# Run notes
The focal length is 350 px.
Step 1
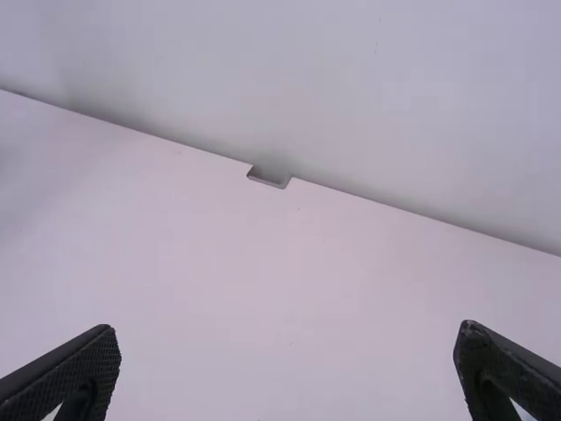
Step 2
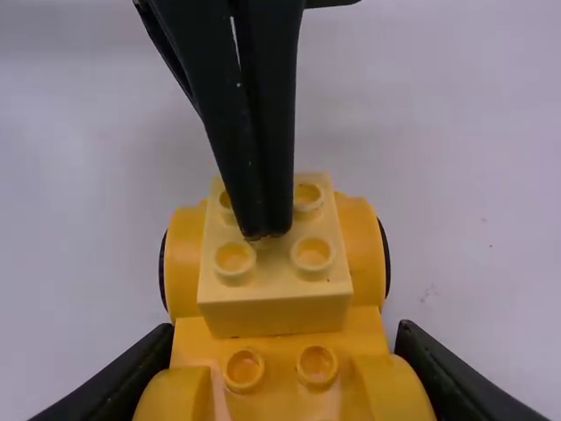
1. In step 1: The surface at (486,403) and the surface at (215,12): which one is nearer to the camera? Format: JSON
{"value": "surface at (486,403)"}
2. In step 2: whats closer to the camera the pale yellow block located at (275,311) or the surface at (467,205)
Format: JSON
{"value": "pale yellow block located at (275,311)"}
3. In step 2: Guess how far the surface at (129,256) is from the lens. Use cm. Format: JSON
{"value_cm": 12.5}
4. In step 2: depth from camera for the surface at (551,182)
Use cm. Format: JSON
{"value_cm": 14.1}
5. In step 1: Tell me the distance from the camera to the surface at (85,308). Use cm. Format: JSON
{"value_cm": 38.2}
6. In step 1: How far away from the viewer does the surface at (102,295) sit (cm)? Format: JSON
{"value_cm": 39.3}
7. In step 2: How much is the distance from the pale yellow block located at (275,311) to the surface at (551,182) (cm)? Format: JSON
{"value_cm": 13.3}
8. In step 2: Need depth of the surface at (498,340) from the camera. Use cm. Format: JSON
{"value_cm": 10.1}
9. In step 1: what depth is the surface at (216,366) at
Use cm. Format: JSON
{"value_cm": 34.3}
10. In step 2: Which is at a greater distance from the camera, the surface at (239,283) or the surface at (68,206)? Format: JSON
{"value": "surface at (68,206)"}
